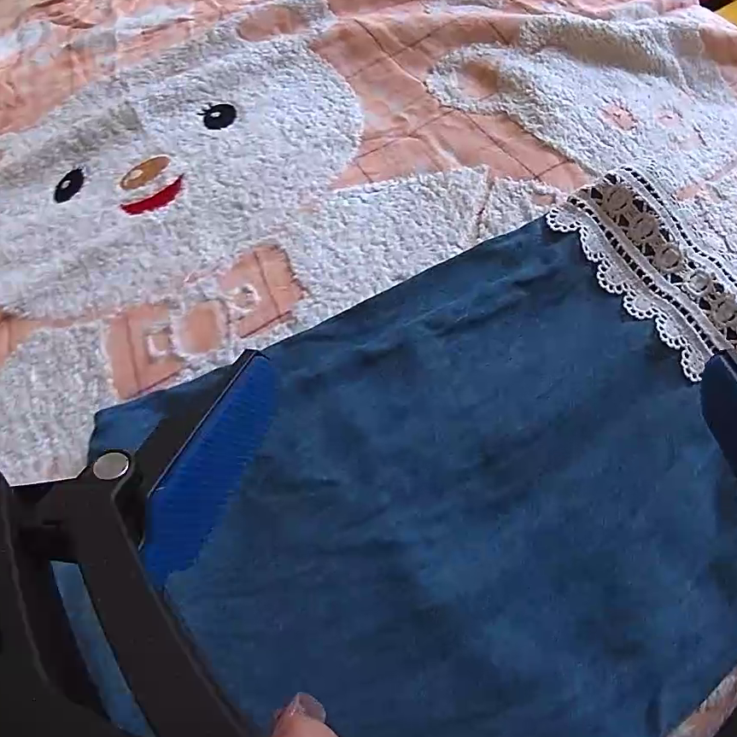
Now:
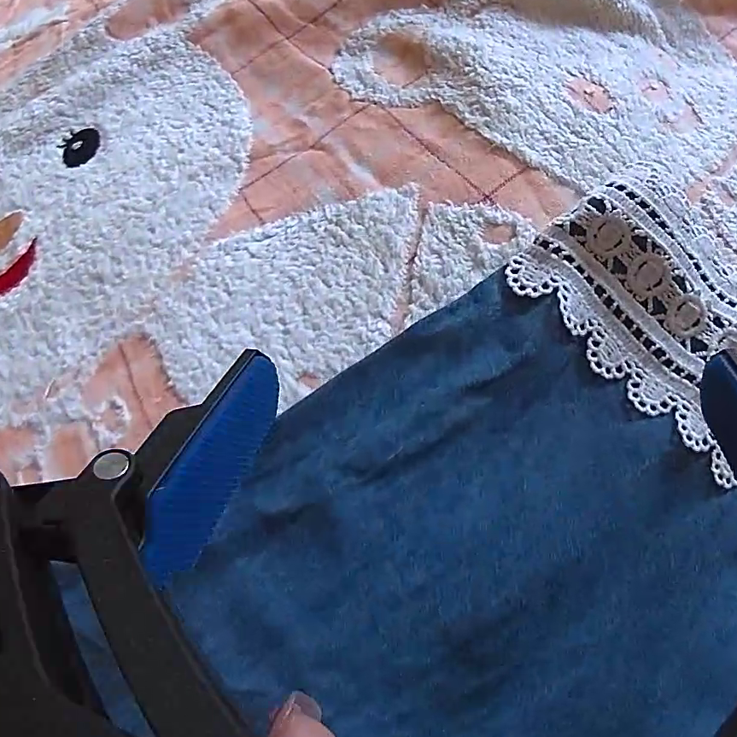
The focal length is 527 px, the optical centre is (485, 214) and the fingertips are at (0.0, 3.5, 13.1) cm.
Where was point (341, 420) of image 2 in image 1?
[424, 297]
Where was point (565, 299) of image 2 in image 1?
[585, 235]
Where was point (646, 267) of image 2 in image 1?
[642, 223]
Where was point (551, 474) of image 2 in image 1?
[567, 346]
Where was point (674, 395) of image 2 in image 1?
[656, 308]
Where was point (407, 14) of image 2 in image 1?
[485, 47]
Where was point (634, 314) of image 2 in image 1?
[632, 253]
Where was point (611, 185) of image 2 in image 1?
[622, 168]
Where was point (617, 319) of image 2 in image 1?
[620, 255]
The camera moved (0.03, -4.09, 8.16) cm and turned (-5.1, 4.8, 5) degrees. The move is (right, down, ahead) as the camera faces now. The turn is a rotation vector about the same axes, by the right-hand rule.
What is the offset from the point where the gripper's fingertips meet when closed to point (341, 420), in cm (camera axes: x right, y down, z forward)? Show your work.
Match in image 1: (424, 297)
Lens distortion: too large to triangulate
Depth ~ 13.8 cm
Right of the camera ~ -4.1 cm
Down from the camera ~ 5.9 cm
Offset = (right, down, depth) - fingertips = (-4.1, 5.9, 13.8) - (0.0, 3.5, 13.1) = (-4.1, 2.4, 0.7) cm
Between the fingers? no
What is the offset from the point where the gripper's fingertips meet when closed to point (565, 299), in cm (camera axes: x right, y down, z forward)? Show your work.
Match in image 1: (585, 235)
Lens distortion: small
Without the rotation = (585, 235) rotated by (5.1, -4.8, -5) degrees = (539, 181)
Shift in y = 181 - 299 = -118 px
Pixels from centre = 181 - 214 = -33 px
Depth = (focal length * move down - pixels from centre * move ahead) / shift = (527 * (-4.09) - (-33) * 8.16) / (-118) = (-2155.43 - (-269.28)) / (-118) = -1886.15 / (-118) = 16.0 cm
Right of the camera = (x - centre x) * depth / focal length = (565 - 485) * 16.0 / 527 = 2.4 cm
Down from the camera = (y - centre y) * depth / focal length = (299 - 214) * 16.0 / 527 = 2.6 cm
Offset = (right, down, depth) - fingertips = (2.4, 2.6, 16.0) - (0.0, 3.5, 13.1) = (2.4, -0.9, 2.9) cm
Between the fingers? no
